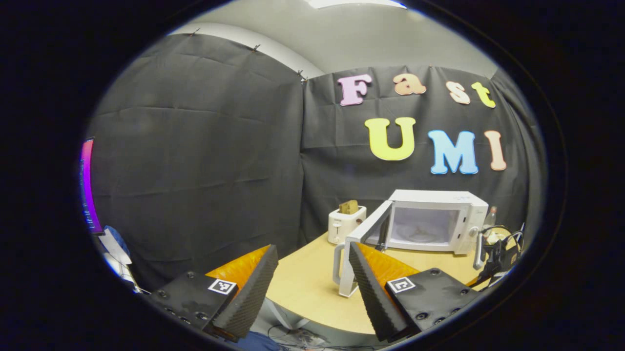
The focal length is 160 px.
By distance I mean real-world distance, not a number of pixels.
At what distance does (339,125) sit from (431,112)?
0.733 m

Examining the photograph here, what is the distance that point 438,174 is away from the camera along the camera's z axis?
79.0 cm

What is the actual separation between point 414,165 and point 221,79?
1.408 meters

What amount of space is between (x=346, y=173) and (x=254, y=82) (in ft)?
3.355

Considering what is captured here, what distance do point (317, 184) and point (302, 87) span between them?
3.565ft

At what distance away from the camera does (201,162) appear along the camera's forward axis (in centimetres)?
63.8

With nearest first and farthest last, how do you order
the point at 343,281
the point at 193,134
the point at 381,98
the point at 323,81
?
the point at 343,281, the point at 193,134, the point at 381,98, the point at 323,81

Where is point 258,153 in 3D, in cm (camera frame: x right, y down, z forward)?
(-33.9, -18.0, 92.0)

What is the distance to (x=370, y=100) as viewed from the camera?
1.012m

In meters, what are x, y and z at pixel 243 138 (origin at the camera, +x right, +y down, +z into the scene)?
(-0.412, -0.272, 0.833)

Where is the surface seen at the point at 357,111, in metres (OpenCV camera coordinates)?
(0.340, -0.592, 1.064)

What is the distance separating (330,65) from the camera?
2.072m

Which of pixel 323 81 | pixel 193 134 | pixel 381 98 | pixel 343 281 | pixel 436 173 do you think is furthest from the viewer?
pixel 323 81

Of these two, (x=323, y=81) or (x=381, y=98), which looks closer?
(x=381, y=98)

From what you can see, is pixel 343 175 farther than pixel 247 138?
Yes

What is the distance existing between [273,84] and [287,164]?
0.756 meters

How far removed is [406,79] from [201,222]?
1787 mm

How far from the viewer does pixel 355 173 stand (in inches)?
42.43

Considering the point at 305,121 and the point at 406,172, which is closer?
the point at 406,172

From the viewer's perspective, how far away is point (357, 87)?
1058mm

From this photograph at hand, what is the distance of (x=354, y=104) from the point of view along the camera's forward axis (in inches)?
42.34

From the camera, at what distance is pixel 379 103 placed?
0.982 meters

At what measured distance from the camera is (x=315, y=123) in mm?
1221
